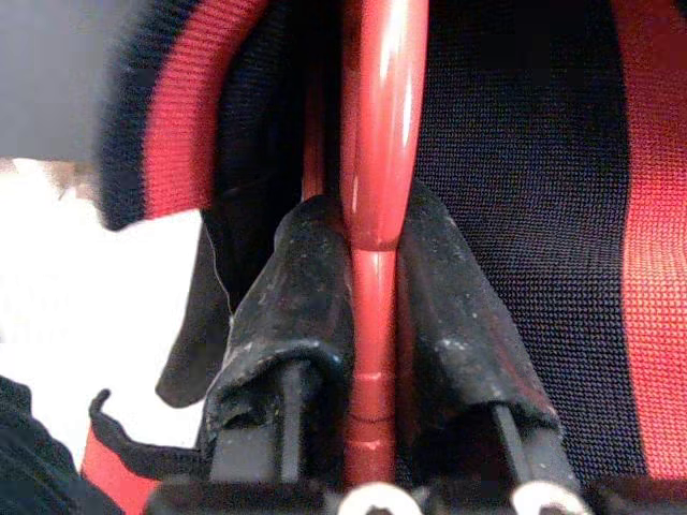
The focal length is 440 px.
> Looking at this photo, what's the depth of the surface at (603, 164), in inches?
3.5 inches
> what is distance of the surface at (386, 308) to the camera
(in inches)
2.6 inches
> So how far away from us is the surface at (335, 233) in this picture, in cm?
6.9 centimeters
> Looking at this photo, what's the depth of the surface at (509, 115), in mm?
93 millimeters
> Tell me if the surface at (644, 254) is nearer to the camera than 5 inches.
yes
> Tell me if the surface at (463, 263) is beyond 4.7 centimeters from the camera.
yes
